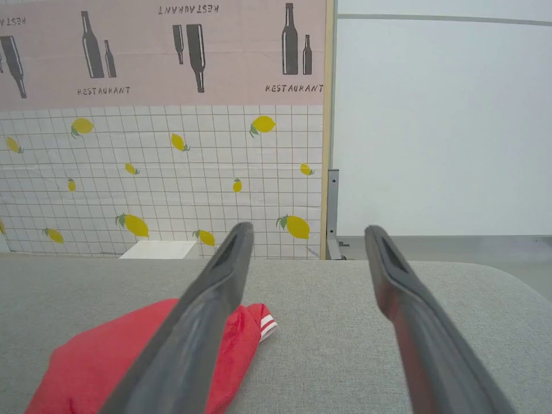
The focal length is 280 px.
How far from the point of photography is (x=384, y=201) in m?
1.093

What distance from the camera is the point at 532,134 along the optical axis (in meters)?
0.941

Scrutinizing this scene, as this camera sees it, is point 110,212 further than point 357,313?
Yes

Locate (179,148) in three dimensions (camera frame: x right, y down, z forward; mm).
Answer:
(-311, -189, 947)

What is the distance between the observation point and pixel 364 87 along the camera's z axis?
0.958 meters

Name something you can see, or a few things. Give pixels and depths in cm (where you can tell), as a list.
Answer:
- lemon-patterned wall [161, 173]: 98.3 cm
- garment [103, 356]
- white panel [483, 126]: 95.2 cm

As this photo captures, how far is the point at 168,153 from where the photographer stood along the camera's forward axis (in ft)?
3.140

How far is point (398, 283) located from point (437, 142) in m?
1.099

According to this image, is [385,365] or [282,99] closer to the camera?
[385,365]

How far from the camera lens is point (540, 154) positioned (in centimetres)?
95.9

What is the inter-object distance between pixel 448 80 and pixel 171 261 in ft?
3.345

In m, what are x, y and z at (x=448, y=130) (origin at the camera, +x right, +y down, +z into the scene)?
(0.622, -0.275, 0.973)

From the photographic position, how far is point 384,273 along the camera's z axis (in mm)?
84

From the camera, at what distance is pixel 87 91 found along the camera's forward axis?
0.912m

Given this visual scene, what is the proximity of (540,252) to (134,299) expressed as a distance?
1530mm

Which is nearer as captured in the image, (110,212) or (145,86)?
(145,86)

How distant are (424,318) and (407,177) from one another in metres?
1.096

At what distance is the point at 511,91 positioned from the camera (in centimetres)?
90.2
